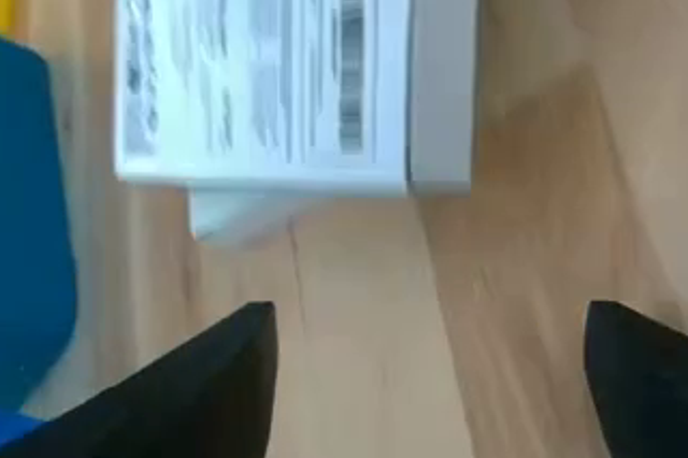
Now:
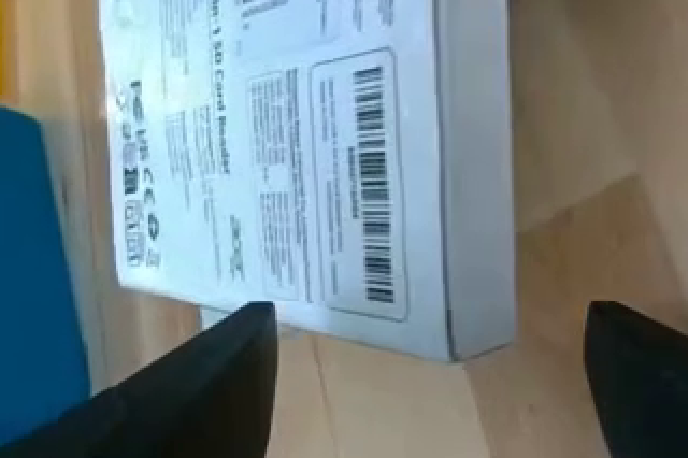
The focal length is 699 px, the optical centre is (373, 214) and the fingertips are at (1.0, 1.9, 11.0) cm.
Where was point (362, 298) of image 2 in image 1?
[335, 147]
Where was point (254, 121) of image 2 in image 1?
[252, 1]
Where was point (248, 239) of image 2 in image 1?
[238, 112]
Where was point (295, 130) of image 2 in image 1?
[287, 4]
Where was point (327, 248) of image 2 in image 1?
[308, 108]
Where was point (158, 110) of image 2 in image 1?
[165, 7]
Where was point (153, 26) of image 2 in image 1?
out of view
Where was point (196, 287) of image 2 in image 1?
[188, 165]
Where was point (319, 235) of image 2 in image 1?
[302, 98]
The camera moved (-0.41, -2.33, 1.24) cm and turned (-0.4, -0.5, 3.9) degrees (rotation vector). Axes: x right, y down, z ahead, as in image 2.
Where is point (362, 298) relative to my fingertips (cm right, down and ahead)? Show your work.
In image 1: (335, 147)
Lens distortion: small
With the camera's turn undone = (335, 147) rotated by (0.4, 0.5, -3.9) degrees = (336, 145)
Disparity in y = 145 - 298 = -153 px
Pixels from centre = 145 - 214 = -69 px
Depth = (focal length * move down - pixels from centre * move ahead) / disparity = (699 * (-2.33) - (-69) * 1.24) / (-153) = (-1628.67 - (-85.56)) / (-153) = -1543.11 / (-153) = 10.1 cm
Right of the camera = (x - centre x) * depth / focal length = (362 - 373) * 10.1 / 699 = -0.2 cm
Down from the camera = (y - centre y) * depth / focal length = (298 - 214) * 10.1 / 699 = 1.2 cm
Offset = (right, down, depth) - fingertips = (-0.2, 1.2, 10.1) - (1.0, 1.9, 11.0) = (-1.2, -0.7, -0.9) cm
Between the fingers? yes
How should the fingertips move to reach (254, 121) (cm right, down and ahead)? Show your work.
In image 1: (252, 1)
Lens distortion: small
With the camera's turn undone = (252, 1) rotated by (0.4, 0.5, -3.9) degrees = (244, 5)
Disparity in y = 5 - 121 = -116 px
Pixels from centre = 5 - 214 = -209 px
Depth = (focal length * move down - pixels from centre * move ahead) / disparity = (699 * (-2.33) - (-209) * 1.24) / (-116) = (-1628.67 - (-259.16)) / (-116) = -1369.51 / (-116) = 11.8 cm
Right of the camera = (x - centre x) * depth / focal length = (254 - 373) * 11.8 / 699 = -2.0 cm
Down from the camera = (y - centre y) * depth / focal length = (121 - 214) * 11.8 / 699 = -1.6 cm
Offset = (right, down, depth) - fingertips = (-2.0, -1.6, 11.8) - (1.0, 1.9, 11.0) = (-3.0, -3.5, 0.8) cm
Between the fingers? no
